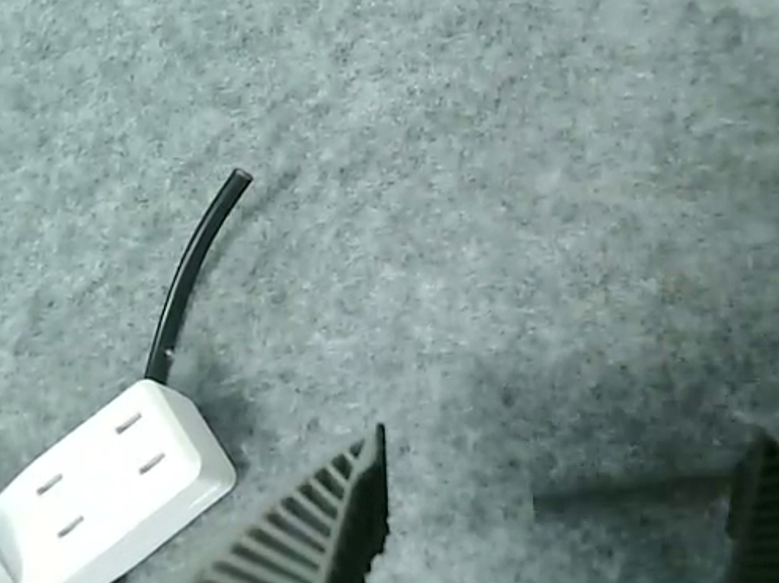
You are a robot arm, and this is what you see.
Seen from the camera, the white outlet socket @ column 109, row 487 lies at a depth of 14.2cm.
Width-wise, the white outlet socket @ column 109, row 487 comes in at 3.0cm.
